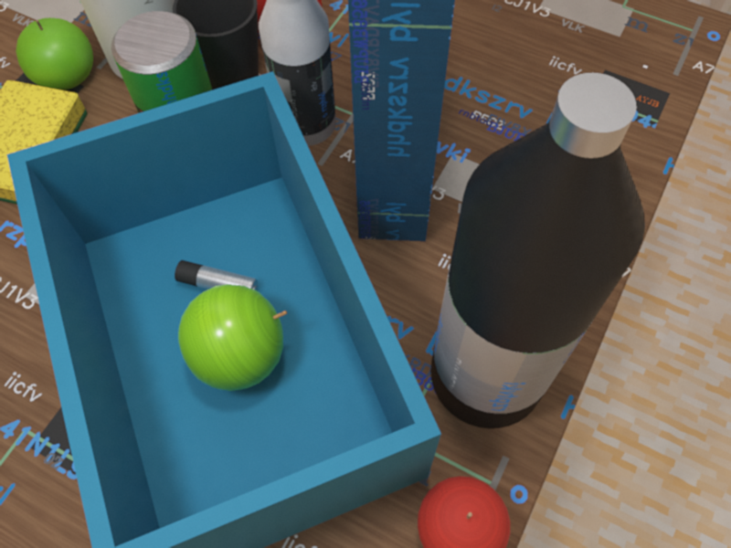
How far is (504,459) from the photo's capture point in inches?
20.59

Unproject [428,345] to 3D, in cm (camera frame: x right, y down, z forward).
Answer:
(4.9, 5.7, 56.5)

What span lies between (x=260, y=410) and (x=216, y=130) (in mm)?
218

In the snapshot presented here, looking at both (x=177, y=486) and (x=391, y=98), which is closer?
(x=391, y=98)

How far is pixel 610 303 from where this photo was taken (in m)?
0.58

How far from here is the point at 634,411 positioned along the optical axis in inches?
48.40

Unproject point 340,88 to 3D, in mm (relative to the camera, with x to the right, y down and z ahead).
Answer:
(-24, -179, 689)

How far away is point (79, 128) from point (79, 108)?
1.9 cm

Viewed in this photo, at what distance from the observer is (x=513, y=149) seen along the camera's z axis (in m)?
0.33

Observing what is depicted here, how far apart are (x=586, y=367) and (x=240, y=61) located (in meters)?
0.40

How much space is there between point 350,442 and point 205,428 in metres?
0.11

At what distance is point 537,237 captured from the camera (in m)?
0.32

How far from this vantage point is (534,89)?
2.247 ft

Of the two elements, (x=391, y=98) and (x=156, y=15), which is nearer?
(x=391, y=98)

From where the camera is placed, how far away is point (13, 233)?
618 mm

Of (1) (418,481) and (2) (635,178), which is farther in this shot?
(2) (635,178)

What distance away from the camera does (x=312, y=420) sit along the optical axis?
1.757 feet

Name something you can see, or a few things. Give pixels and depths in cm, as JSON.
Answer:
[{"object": "battery", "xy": [209, 276], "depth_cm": 57.3}, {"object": "sponge", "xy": [33, 122], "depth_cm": 63.9}]
